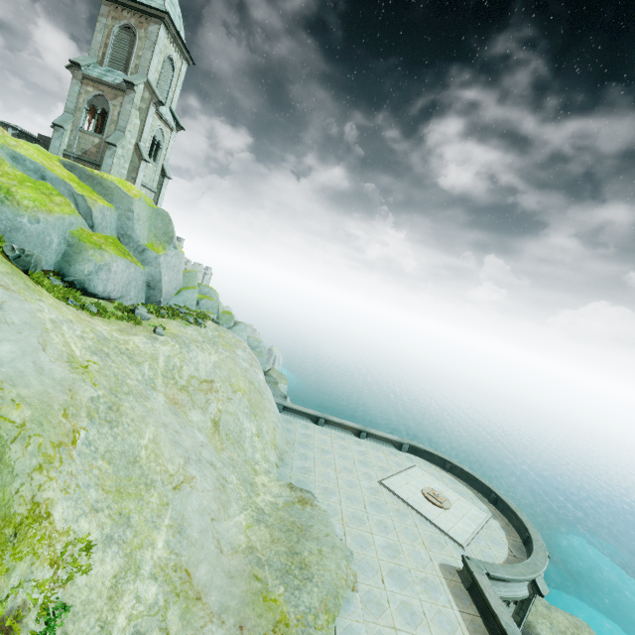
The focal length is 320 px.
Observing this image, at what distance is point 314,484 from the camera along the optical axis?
18.3m

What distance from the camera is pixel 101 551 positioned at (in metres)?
8.80

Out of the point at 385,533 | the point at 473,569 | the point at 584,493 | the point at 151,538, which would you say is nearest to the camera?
the point at 151,538

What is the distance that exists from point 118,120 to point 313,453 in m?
29.4

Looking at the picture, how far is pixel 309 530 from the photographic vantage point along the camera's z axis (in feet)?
46.4

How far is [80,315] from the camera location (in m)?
15.3

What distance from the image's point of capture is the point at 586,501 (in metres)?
74.9

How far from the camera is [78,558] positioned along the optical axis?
835cm

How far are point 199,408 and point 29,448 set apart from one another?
28.1 ft

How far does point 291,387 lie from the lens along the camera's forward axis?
78.5 m

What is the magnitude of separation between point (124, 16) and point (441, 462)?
43926 millimetres

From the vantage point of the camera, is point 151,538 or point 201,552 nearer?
point 151,538

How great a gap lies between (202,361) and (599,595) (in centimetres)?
5423

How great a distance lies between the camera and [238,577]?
35.5ft

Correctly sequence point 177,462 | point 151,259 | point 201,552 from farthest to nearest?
point 151,259 > point 177,462 > point 201,552

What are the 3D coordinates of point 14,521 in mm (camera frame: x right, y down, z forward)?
(-7309, 4917, 7656)

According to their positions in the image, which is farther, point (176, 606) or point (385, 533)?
point (385, 533)

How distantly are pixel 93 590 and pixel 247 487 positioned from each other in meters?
7.41

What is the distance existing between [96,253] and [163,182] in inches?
637

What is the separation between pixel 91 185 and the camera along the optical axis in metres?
20.0

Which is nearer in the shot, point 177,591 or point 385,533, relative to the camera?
point 177,591

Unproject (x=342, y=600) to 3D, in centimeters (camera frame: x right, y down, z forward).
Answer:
(93, 1046, 1173)

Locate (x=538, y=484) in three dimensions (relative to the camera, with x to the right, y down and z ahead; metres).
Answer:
(54.23, 41.07, 78.00)
